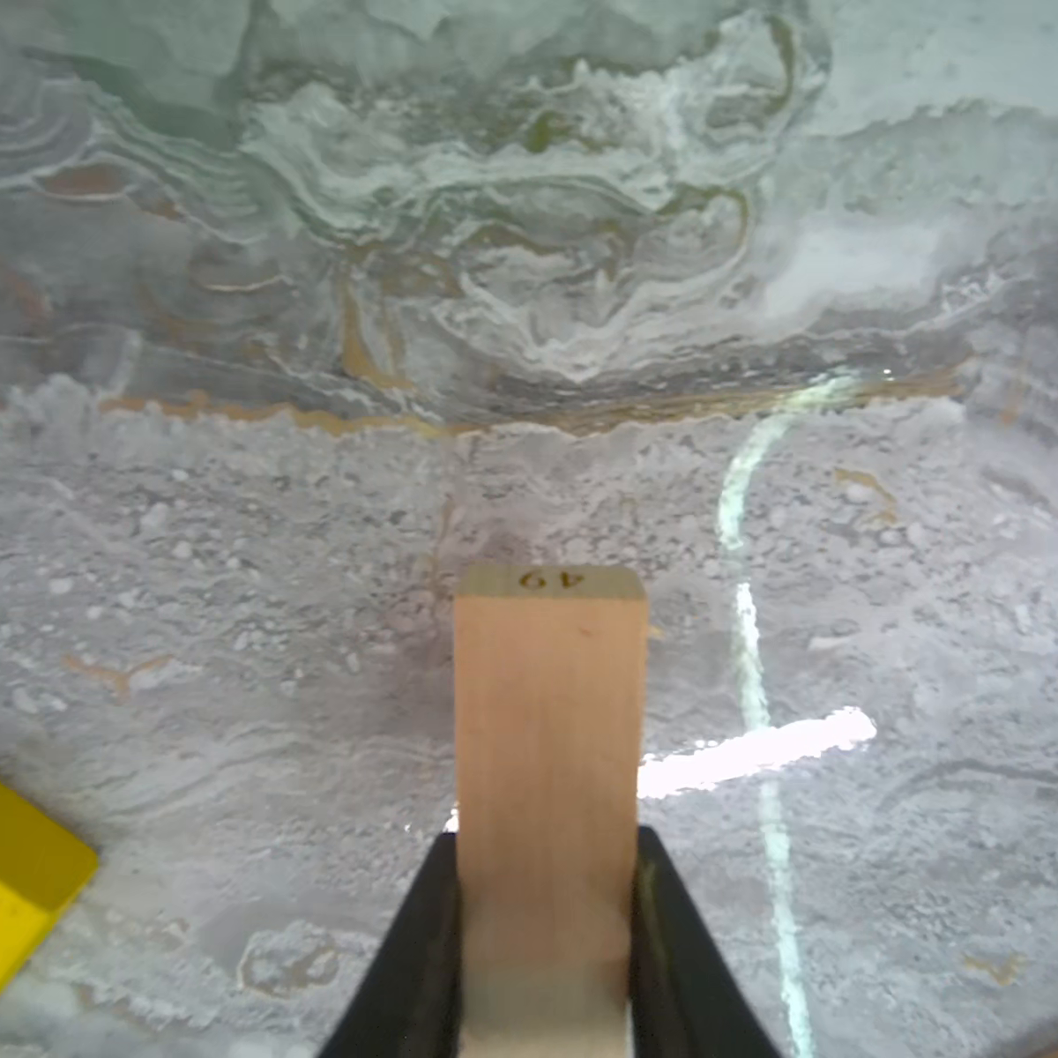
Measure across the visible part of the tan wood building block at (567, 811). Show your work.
Actual size ≈ 2.4 cm
Edge pixels: (458, 811), (636, 811)
Size in pixels = 636 − 458 = 178 px
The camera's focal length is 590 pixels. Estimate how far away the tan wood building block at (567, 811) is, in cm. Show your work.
Distance = focal length × actual size ÷ size in pixels = 590 × 2.4 ÷ 178 = 8.0 cm
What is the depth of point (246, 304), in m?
0.11
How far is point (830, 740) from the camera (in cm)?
12.5
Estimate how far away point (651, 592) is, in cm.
11.9
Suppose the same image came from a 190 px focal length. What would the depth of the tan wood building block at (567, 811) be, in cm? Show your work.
Distance = focal length × actual size ÷ size in pixels = 190 × 2.4 ÷ 178 = 2.6 cm
